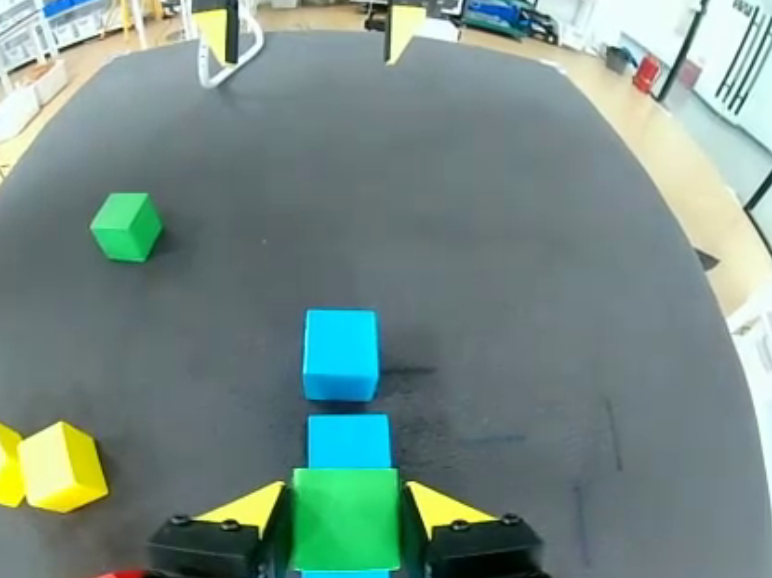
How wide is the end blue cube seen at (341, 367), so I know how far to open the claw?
Approx. 2.9 centimeters

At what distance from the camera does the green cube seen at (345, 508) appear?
Approx. 10.5 centimeters

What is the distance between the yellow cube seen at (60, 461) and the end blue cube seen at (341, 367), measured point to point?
Approx. 12.6 centimeters

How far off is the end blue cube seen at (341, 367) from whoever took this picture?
Approx. 15.3 centimeters

